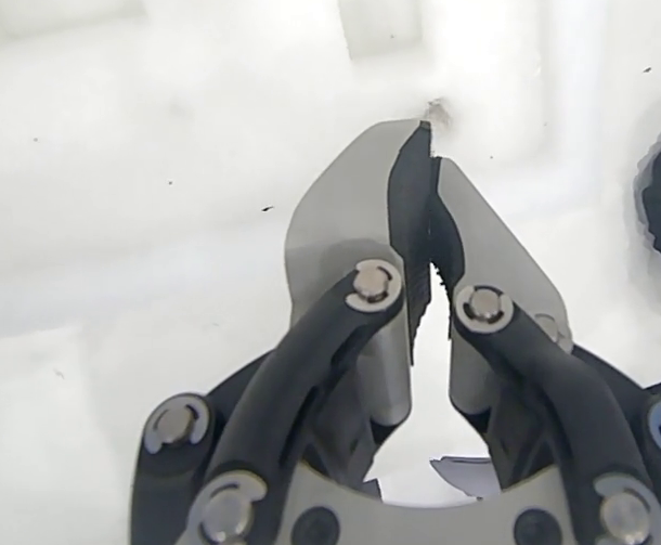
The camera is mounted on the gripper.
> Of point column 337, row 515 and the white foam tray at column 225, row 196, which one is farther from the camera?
white foam tray at column 225, row 196
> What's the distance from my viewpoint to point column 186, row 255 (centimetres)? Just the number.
22.4
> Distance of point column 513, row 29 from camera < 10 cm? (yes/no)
No.
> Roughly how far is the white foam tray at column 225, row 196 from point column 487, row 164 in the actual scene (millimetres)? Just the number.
104
